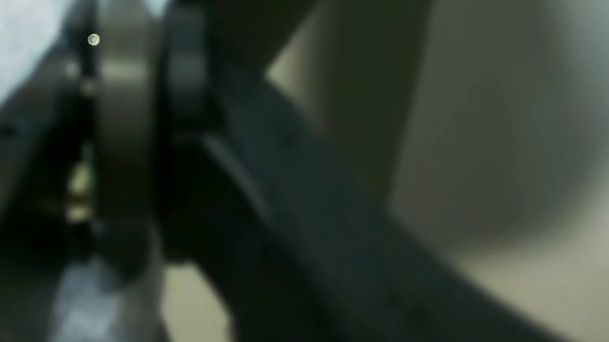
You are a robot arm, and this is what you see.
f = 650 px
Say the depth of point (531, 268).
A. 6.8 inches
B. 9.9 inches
A
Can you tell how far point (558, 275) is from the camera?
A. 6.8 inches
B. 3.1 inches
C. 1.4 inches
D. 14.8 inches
A
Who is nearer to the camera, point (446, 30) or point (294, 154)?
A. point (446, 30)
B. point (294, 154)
B
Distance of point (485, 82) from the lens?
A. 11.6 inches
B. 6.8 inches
B
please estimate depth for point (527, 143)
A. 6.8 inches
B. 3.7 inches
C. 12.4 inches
A
